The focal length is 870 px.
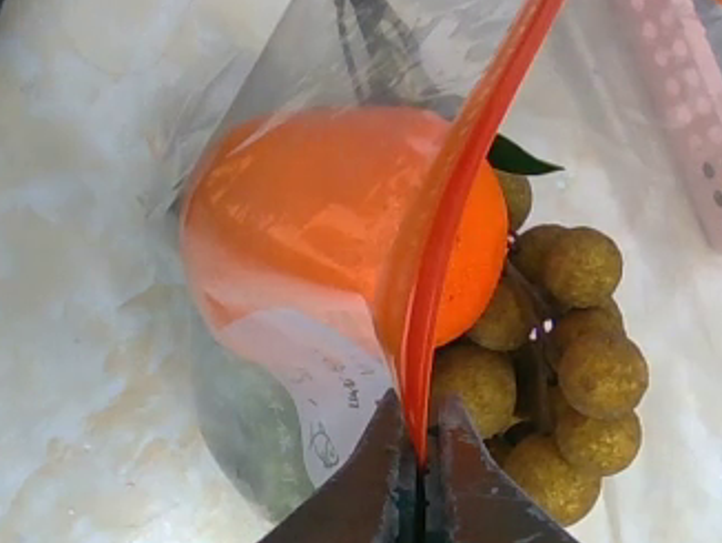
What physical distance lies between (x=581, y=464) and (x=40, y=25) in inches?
10.65

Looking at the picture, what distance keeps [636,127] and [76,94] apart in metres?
0.264

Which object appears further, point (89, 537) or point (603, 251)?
point (89, 537)

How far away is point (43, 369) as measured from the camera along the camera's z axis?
0.339 metres

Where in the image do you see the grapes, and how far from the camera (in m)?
[554,369], 0.222 m

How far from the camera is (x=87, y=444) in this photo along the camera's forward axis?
340 millimetres

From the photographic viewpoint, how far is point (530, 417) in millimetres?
233

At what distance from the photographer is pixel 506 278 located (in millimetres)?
231

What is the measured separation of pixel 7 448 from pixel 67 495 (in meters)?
0.028

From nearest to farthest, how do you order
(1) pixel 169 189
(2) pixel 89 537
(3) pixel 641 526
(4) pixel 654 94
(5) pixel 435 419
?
(5) pixel 435 419 < (2) pixel 89 537 < (1) pixel 169 189 < (3) pixel 641 526 < (4) pixel 654 94

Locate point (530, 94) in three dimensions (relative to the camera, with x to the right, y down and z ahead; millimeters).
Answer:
(82, -85, 416)

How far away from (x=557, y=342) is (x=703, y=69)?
0.750 feet

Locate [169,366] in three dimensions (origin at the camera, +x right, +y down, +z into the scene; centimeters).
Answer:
(-7.6, 3.9, 35.3)

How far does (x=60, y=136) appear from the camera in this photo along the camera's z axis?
351 millimetres

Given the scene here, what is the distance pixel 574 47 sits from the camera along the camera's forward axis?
1.399 ft

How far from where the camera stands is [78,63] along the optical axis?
1.169 ft

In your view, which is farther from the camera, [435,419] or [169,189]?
[169,189]

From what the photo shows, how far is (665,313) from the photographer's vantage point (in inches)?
16.70
